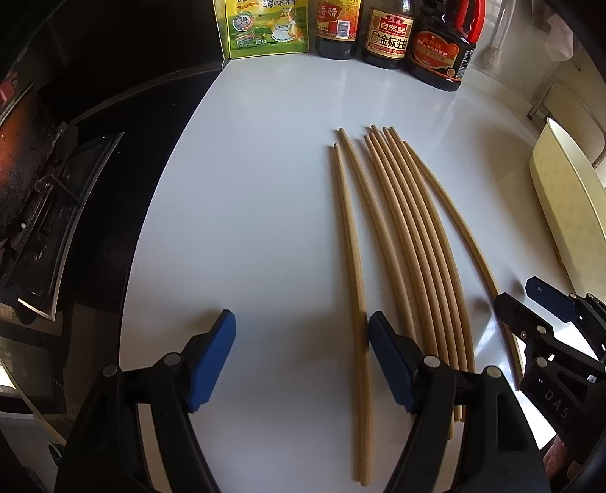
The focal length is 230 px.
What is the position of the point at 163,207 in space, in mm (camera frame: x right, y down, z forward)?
(-106, -35, 152)

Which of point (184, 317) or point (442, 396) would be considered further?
point (184, 317)

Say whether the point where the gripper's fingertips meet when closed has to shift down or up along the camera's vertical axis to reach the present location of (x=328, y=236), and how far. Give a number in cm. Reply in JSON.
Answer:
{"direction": "up", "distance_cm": 4.5}

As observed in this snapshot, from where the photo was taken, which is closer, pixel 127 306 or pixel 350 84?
pixel 127 306

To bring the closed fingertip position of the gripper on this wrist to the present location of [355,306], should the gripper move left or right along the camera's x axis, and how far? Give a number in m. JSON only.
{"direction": "right", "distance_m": 0.030}

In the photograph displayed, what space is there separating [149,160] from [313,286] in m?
0.192

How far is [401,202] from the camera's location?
150 millimetres

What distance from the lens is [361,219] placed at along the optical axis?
0.485 ft

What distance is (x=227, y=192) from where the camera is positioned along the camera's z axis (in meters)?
0.156

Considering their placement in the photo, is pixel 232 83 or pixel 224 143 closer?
pixel 224 143

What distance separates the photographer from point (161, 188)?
0.160m

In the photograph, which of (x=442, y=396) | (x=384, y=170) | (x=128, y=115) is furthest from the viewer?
(x=128, y=115)

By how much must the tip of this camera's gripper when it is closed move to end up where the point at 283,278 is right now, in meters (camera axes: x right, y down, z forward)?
(-0.010, -0.021, 0.002)

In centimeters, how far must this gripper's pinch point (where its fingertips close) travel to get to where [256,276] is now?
3.4

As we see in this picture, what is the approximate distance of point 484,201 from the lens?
0.522 feet

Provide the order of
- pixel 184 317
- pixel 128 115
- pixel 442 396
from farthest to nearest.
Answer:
pixel 128 115 → pixel 184 317 → pixel 442 396

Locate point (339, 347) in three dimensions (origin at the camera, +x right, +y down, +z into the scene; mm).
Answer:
(21, 51, 118)

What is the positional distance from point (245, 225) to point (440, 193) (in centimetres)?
15.0

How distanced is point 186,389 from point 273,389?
5.8cm

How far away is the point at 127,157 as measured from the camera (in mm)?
179

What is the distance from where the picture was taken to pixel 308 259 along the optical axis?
0.451 ft

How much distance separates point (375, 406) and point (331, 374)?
3.4cm

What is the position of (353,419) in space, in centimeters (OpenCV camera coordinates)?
(2.8, 9.1, 10.2)

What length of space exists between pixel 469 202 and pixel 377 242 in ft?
0.338

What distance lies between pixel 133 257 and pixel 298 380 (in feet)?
0.460

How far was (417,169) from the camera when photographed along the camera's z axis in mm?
168

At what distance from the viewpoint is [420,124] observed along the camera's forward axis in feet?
0.637
